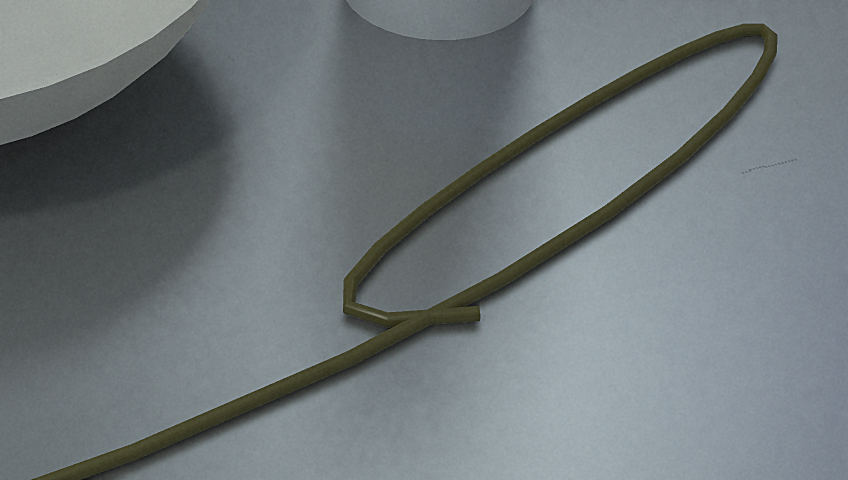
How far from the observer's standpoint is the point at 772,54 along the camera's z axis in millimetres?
535

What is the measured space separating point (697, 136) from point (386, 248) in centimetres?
9.7

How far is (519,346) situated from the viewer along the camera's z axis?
44.7cm

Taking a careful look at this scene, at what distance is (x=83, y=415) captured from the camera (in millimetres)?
427

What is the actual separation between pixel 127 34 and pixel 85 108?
6.0cm

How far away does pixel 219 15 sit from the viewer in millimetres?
547

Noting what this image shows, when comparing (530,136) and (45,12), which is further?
(45,12)

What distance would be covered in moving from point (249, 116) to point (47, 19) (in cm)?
7.3

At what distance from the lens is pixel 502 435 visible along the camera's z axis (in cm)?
42.6

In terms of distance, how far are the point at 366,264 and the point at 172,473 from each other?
79 millimetres

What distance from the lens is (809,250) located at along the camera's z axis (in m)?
0.476

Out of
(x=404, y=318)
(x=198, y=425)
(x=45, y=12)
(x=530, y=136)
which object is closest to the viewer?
(x=198, y=425)

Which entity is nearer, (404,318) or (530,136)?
(404,318)

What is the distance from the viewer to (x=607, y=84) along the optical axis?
521 millimetres

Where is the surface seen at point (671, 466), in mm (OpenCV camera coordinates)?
(57, 52, 420)

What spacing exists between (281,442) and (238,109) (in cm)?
12.5

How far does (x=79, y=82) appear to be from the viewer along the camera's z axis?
45.1 cm

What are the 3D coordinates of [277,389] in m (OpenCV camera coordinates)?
(-0.034, 0.035, 0.430)

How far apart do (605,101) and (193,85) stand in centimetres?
11.7

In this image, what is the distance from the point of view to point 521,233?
0.478 m

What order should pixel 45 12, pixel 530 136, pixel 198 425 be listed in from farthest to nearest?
pixel 45 12 → pixel 530 136 → pixel 198 425

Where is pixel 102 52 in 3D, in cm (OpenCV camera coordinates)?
(-9.2, -5.4, 52.3)
